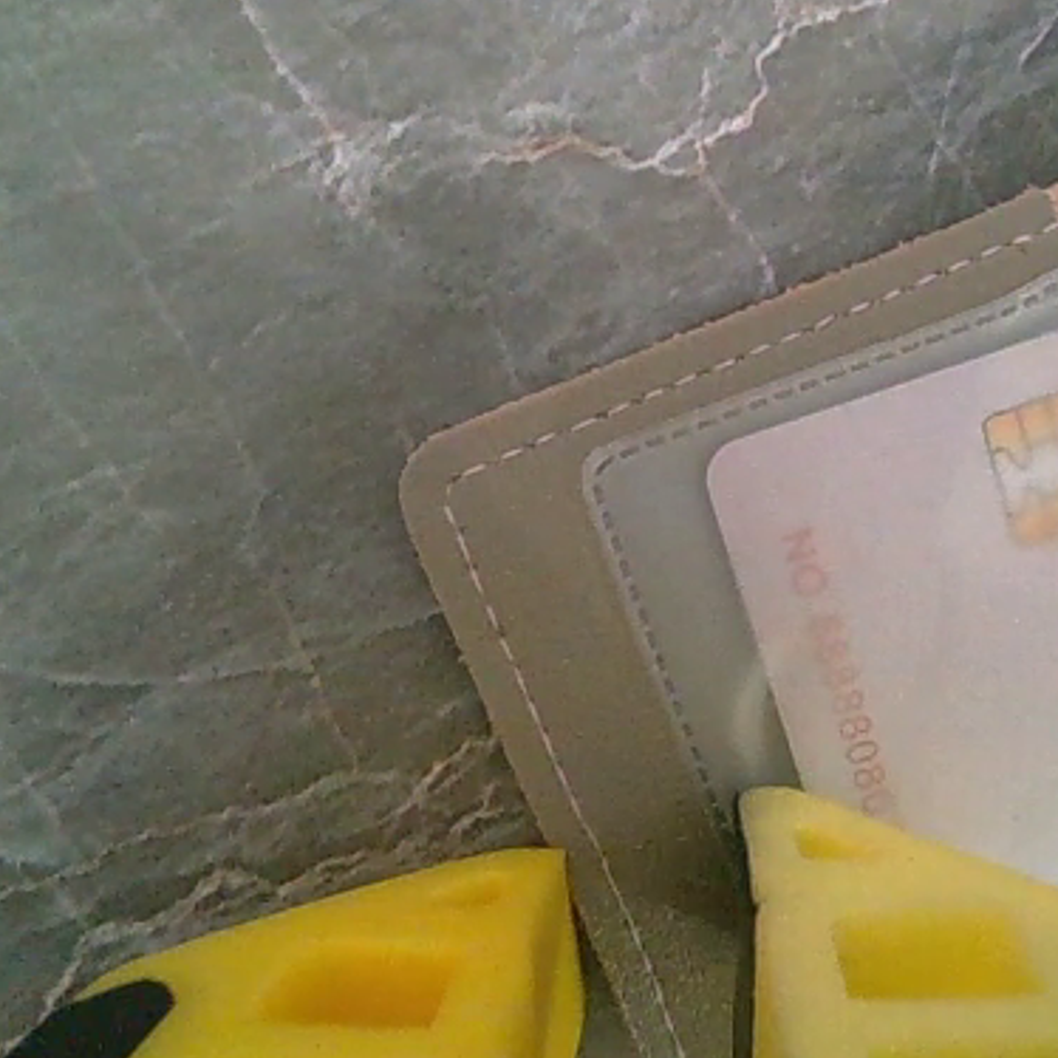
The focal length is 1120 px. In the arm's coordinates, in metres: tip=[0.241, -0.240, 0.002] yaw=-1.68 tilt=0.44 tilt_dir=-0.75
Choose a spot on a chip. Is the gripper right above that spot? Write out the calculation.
Chip: at (1045, 459)
Where the gripper would land: (642, 847)
Offset right in the picture ~ 0.033 m
Offset up in the picture ~ 0.032 m
Picture right, in the arm's axes = (cos(yaw), sin(yaw)) = (cos(-1.68), sin(-1.68)) = (-0.109, -0.994)
Picture up, in the arm's axes = (-sin(yaw), cos(yaw)) = (0.994, -0.109)
Move = offset right * picture right + offset up * picture up = 0.033 * (-0.109, -0.994) + 0.032 * (0.994, -0.109) = (0.028, -0.036) m
Target = tip + move = (0.241, -0.240) + (0.028, -0.036) = (0.269, -0.276) m
Distance to move = sqrt(0.028**2 + (-0.036)**2) = 0.046 m
Lined up (within 0.02 m)? 0.046 >= 0.02, so no
